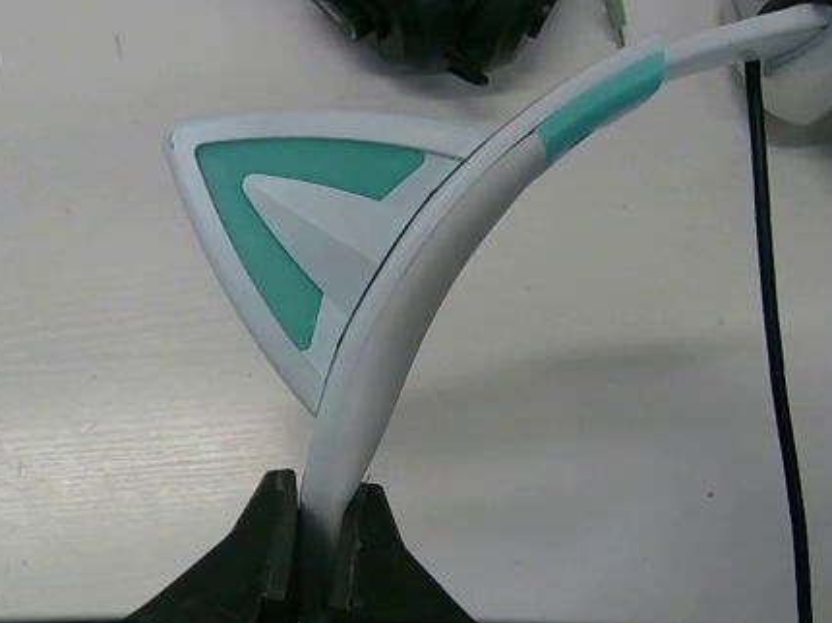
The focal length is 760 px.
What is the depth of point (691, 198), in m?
0.42
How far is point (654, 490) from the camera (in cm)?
39.7
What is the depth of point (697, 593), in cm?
39.3
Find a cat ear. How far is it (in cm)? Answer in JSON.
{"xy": [302, 200], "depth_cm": 12.3}
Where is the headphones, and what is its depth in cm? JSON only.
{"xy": [434, 6], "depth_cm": 35.2}
